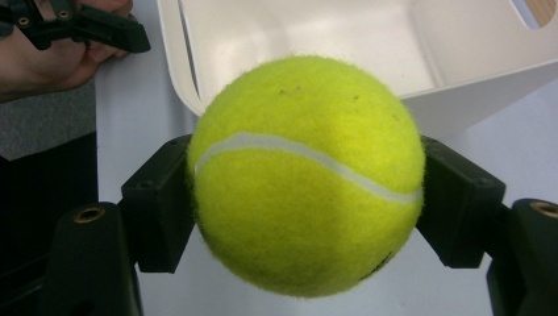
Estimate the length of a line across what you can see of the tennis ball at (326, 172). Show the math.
True span ≈ 5.9 cm
Endpoints: (195, 194), (423, 157)
Span in the image = √((423 - 195)² + (194 - 157)²) = 231 px
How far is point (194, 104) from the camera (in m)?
0.133
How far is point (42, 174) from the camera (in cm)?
38.8
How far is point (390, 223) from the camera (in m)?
0.066
